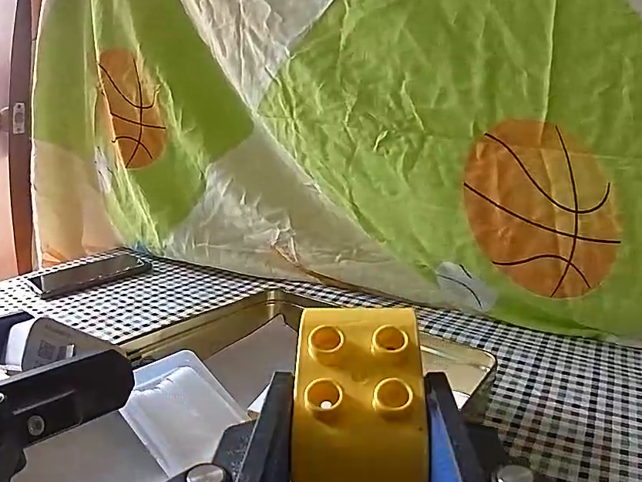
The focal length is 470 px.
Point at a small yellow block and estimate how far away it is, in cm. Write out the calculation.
Location: (360, 406)
Edge pixels: (293, 414), (425, 414)
Size in the image = 425 - 293 = 132 px
Physical size ≈ 3.0 cm
Distance = focal length * physical size / size in the image = 470 * 3.0 / 132 = 10.7 cm
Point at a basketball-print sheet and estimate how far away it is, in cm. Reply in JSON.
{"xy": [579, 40], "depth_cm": 35.4}
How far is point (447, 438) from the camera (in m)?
0.091
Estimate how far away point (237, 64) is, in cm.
48.8
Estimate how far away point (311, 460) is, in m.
0.099
